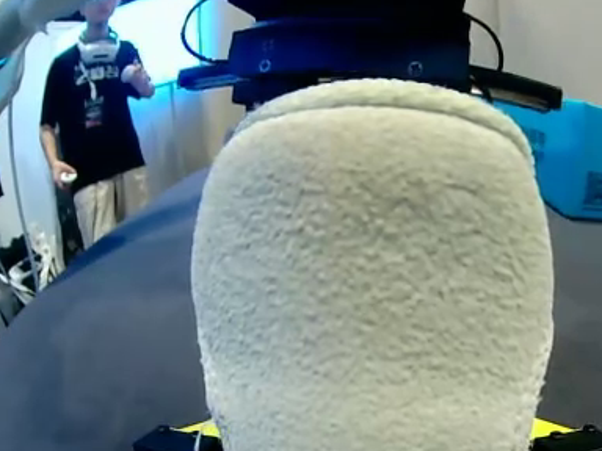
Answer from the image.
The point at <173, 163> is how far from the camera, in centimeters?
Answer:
Estimated at 208.1 centimeters.
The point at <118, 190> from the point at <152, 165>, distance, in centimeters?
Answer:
Roughly 90.7 centimeters in a straight line.
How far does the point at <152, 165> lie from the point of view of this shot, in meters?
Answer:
2.098 meters or so.
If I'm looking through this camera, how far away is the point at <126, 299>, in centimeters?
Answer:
The camera is 25.8 centimeters from the point at <126, 299>.
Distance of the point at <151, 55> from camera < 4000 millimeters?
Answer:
Yes.
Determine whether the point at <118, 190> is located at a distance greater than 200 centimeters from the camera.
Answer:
No.
